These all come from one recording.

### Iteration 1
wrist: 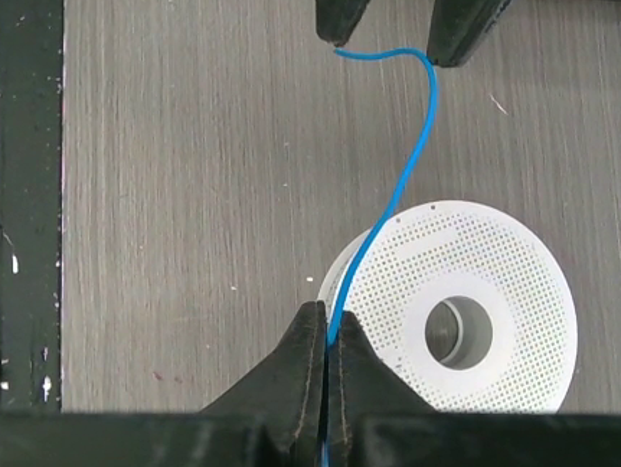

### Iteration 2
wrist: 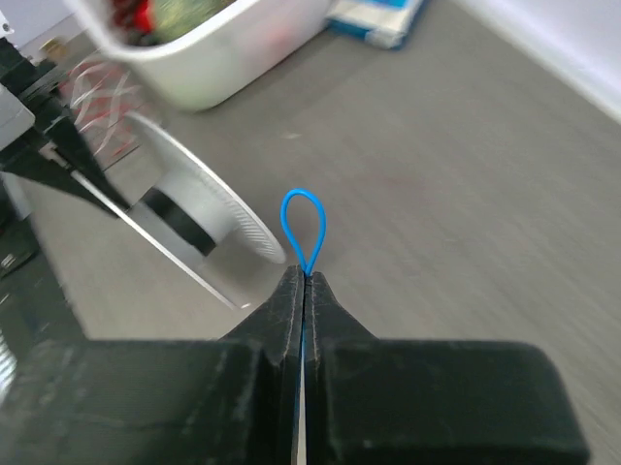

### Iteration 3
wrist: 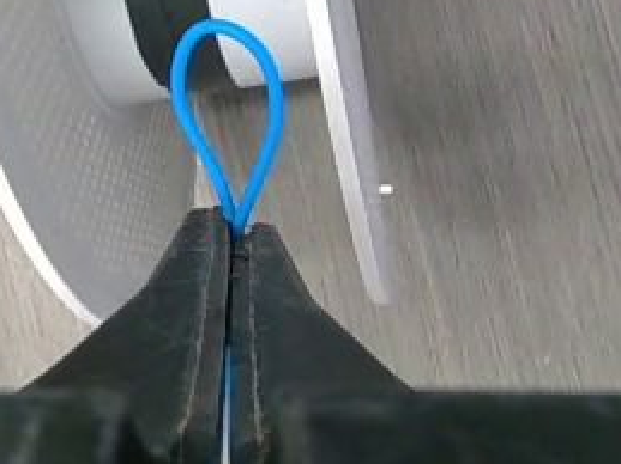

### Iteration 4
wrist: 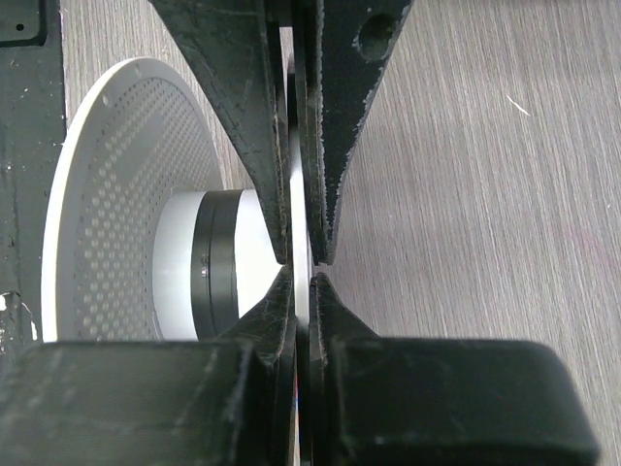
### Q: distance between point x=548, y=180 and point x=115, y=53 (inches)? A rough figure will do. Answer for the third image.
7

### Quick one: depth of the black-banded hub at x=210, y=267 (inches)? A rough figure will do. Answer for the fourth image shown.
6

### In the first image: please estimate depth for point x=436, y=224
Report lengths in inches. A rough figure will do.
17

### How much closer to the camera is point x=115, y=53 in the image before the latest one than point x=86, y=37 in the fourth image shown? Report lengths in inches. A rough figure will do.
4

